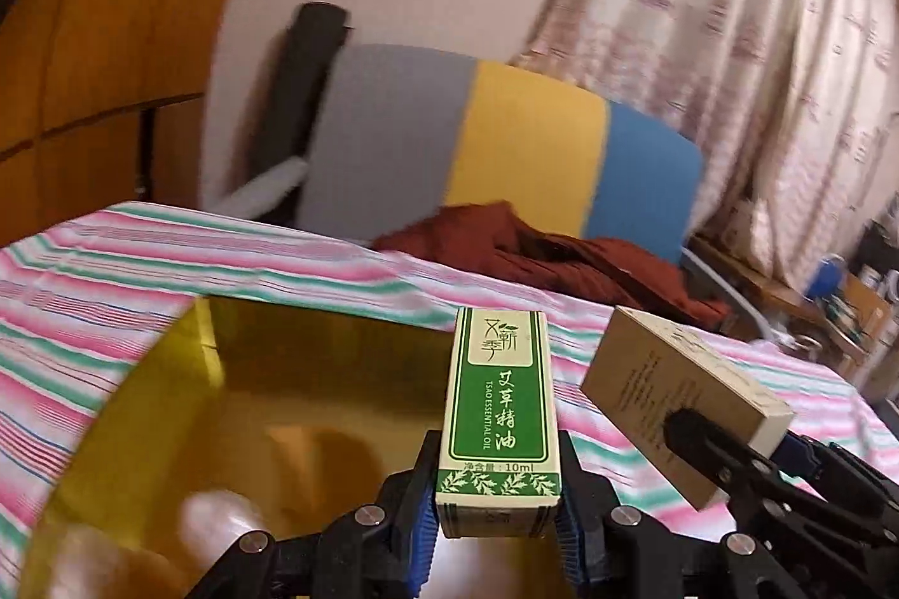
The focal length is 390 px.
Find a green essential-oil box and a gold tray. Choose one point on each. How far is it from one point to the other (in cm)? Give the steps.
Green essential-oil box: at (499, 421), depth ≈ 11.1 cm
Gold tray: at (206, 389), depth ≈ 23.0 cm
Difference across the image ≈ 21.5 cm
Depth difference = 23.0 - 11.1 = 11.9 cm
Straight-line distance = √(difference across the image² + depth difference²) = √(21.5² + 11.9²) = 24.6 cm
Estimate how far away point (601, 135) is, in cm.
93.4
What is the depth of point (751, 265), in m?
1.213
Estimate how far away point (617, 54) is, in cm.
94.9
